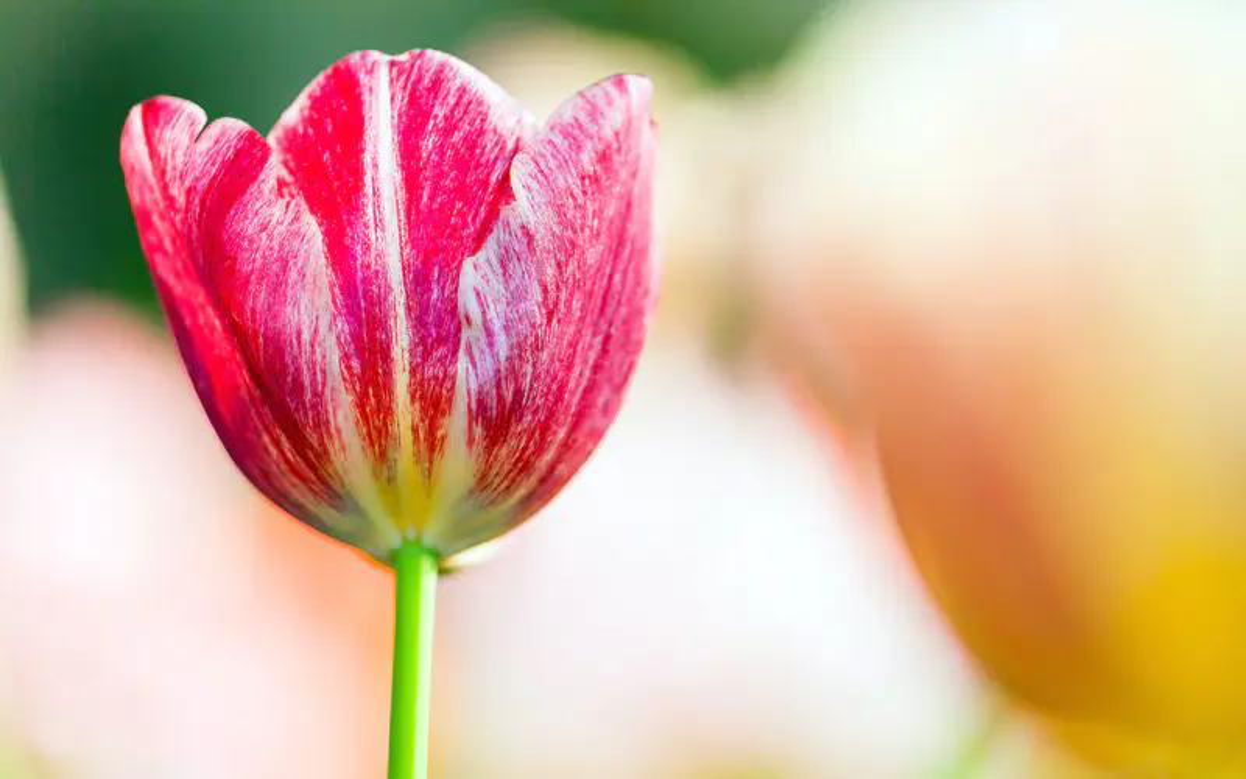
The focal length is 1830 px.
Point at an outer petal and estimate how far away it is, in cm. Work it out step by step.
Location: (401, 239)
Edges: (401, 56), (401, 528)
Size in pixels = 528 − 56 = 472 px
Real size ≈ 5.3 cm
Depth = focal length × real size / size in pixels = 1830 × 5.3 / 472 = 20.5 cm
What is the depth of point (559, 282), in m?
0.206
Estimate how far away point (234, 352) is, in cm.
20.6
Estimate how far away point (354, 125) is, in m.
0.204
